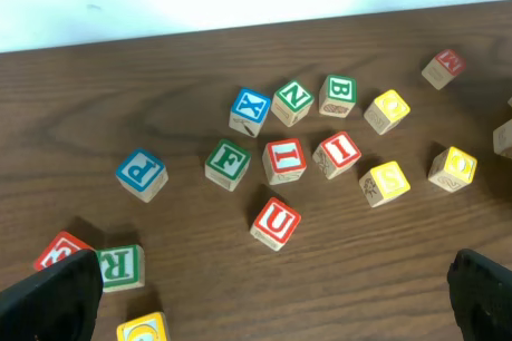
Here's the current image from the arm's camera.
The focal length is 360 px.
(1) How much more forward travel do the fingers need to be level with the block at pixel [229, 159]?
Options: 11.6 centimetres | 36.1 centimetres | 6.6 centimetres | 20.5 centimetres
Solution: 20.5 centimetres
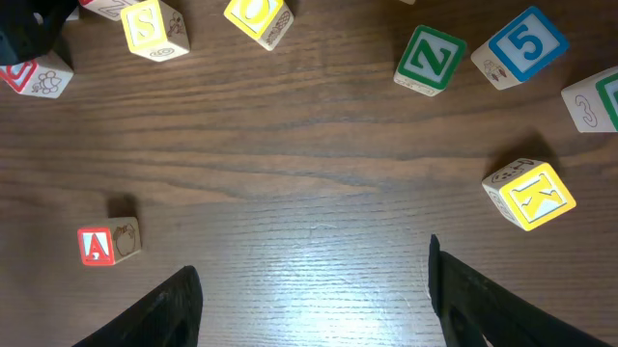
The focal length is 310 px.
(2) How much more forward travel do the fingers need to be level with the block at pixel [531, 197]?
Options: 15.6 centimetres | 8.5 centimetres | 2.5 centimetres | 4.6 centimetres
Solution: 8.5 centimetres
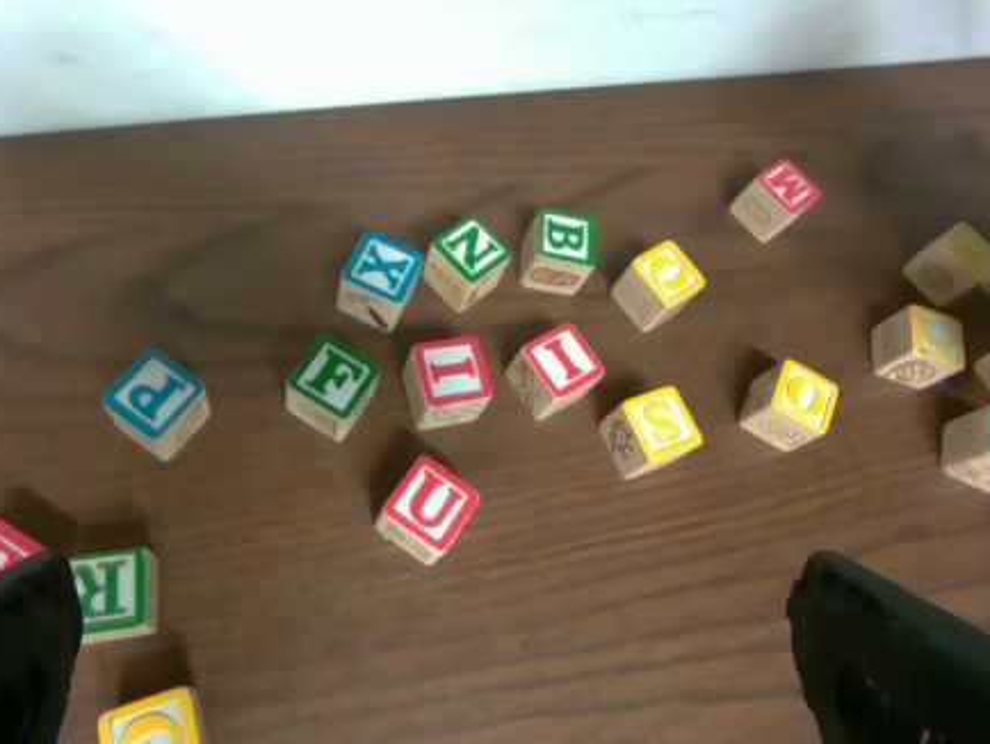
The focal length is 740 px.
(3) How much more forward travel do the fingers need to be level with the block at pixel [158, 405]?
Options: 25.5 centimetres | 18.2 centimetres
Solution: 18.2 centimetres
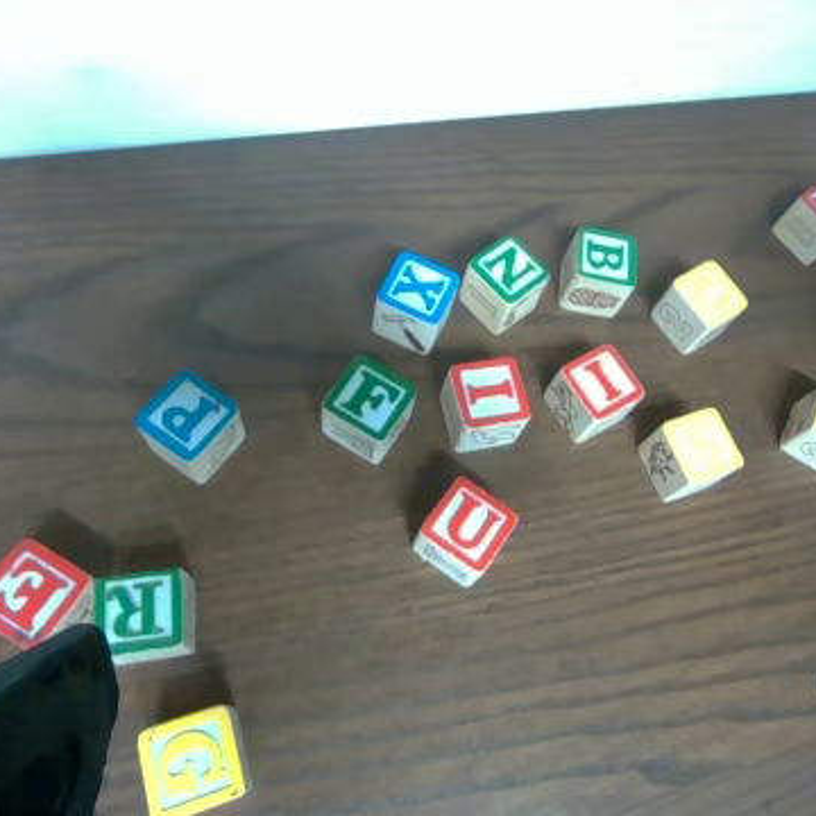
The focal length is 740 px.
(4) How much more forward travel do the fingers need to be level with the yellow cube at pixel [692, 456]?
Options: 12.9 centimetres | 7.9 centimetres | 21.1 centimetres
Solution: 21.1 centimetres
